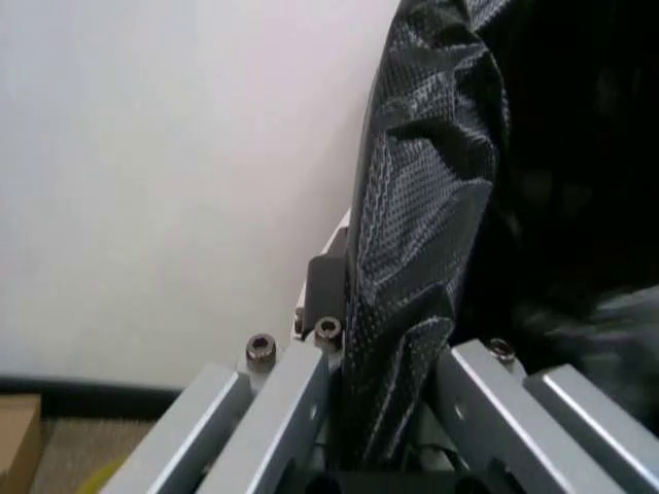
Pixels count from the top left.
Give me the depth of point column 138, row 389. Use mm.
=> I'd estimate 471 mm.
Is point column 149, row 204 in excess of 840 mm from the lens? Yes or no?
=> No.
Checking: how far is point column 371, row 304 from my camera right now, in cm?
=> The depth is 8.4 cm.
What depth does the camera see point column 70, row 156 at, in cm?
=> Roughly 35.7 cm.
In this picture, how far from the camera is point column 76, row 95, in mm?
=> I'd say 338 mm.
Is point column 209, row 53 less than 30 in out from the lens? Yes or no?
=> Yes.
